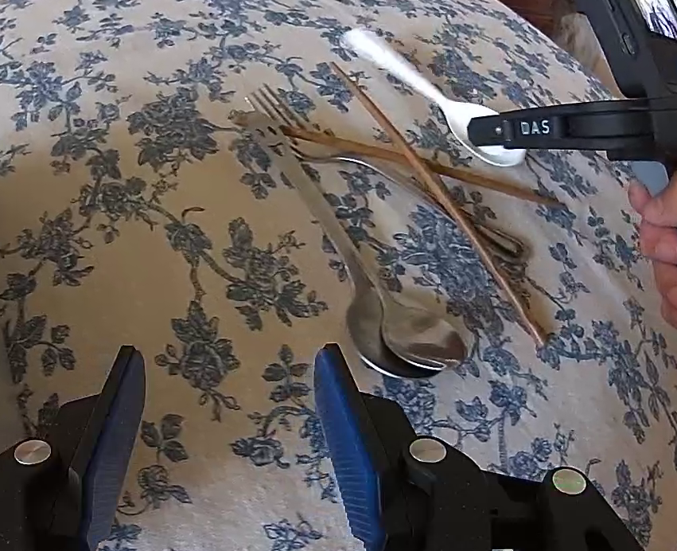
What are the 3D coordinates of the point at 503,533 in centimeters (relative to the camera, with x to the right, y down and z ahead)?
(3.0, 4.3, 7.1)

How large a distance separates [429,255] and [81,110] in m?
0.217

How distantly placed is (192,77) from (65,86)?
0.281 ft

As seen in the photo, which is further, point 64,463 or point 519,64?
point 519,64

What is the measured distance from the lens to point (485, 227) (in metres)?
0.265

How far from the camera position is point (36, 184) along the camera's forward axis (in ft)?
0.706

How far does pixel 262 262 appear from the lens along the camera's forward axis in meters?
0.220

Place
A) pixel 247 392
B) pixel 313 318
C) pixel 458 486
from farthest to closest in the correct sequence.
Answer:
pixel 313 318 > pixel 247 392 > pixel 458 486

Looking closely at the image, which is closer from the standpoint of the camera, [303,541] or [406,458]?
[406,458]

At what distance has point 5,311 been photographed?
0.175 meters

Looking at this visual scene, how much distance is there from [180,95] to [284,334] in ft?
0.556

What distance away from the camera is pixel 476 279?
244 millimetres

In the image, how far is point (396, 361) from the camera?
0.204m

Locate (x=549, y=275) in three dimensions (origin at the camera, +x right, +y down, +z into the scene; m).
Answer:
(0.119, 0.002, 0.257)

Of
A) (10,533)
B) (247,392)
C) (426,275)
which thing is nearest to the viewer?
(10,533)

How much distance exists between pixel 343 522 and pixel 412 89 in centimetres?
28.0

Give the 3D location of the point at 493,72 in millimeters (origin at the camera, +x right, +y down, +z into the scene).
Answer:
(138, -165, 376)

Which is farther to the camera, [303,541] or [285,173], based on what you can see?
[285,173]

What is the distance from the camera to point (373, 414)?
9.5 cm

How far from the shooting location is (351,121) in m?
0.293

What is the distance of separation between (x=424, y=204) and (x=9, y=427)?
22.4 centimetres

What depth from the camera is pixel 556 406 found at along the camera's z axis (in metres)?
0.212

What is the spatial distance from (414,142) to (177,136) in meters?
0.143
